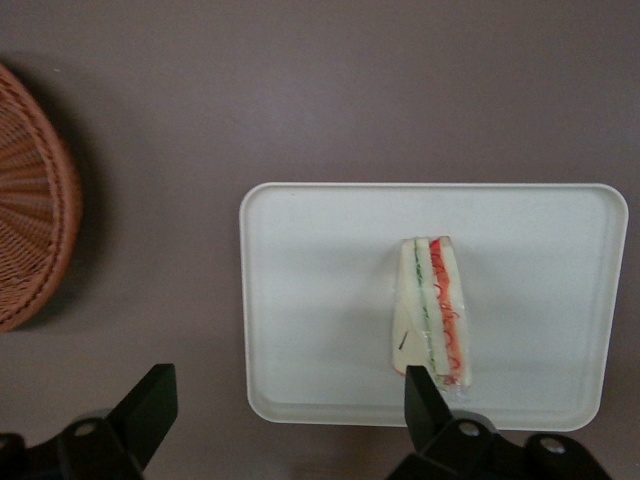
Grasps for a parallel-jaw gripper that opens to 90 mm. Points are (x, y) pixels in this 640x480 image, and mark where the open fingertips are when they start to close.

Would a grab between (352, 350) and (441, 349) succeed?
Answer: No

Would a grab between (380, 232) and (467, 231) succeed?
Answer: No

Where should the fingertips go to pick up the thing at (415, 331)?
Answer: [[389, 321], [481, 316]]

